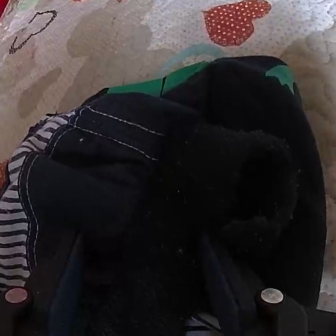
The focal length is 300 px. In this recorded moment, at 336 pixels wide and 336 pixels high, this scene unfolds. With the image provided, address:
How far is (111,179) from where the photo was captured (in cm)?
11.9

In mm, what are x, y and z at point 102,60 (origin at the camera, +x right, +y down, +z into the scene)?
(-60, -99, 262)

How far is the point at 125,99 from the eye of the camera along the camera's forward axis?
13.5 centimetres

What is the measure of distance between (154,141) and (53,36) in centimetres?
31.8

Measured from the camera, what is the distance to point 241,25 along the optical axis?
205 millimetres

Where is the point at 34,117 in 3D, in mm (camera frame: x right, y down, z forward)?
(-129, -48, 269)

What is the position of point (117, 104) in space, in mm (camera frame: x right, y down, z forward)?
(-23, -29, 135)

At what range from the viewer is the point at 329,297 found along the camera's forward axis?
10.7 centimetres

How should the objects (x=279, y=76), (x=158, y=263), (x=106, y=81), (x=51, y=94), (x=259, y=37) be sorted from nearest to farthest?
(x=158, y=263)
(x=279, y=76)
(x=259, y=37)
(x=106, y=81)
(x=51, y=94)

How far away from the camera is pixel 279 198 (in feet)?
0.348

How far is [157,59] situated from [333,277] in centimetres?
19.6

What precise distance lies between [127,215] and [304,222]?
0.069m

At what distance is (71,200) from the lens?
0.118m

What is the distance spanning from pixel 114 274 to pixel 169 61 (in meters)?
0.167

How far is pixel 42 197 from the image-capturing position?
0.402 feet

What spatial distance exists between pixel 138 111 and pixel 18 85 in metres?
0.273

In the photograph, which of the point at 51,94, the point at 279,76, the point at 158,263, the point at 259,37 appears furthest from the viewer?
the point at 51,94

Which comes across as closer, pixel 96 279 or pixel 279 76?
pixel 96 279

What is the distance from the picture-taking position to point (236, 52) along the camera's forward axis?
0.638ft

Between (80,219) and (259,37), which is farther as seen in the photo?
(259,37)

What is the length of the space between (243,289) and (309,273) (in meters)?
0.039

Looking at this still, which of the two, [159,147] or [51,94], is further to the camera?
[51,94]

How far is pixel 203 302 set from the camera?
108mm
